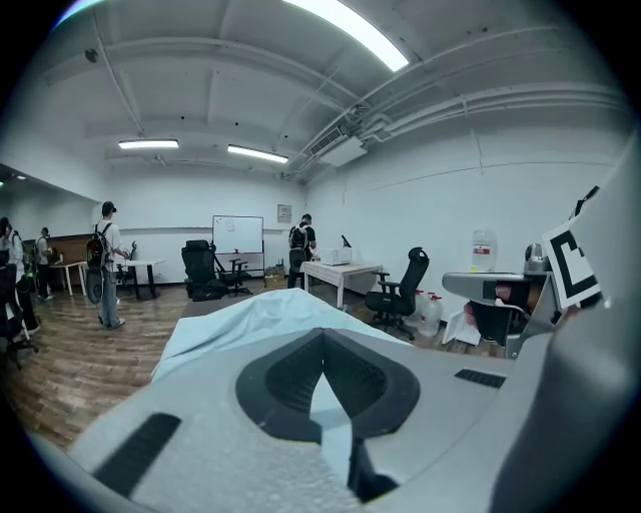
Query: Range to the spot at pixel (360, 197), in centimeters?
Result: 290.1
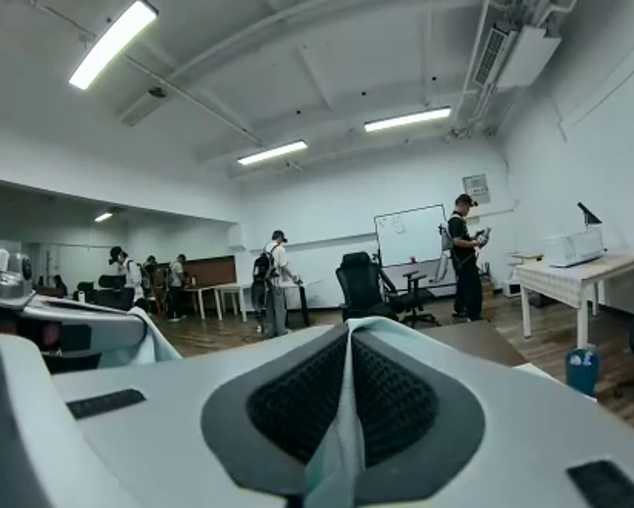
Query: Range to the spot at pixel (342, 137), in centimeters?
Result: 385.0
